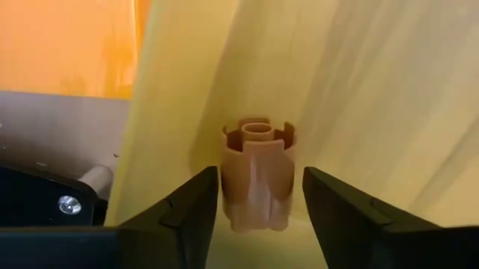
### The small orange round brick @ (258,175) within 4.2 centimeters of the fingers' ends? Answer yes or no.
Yes

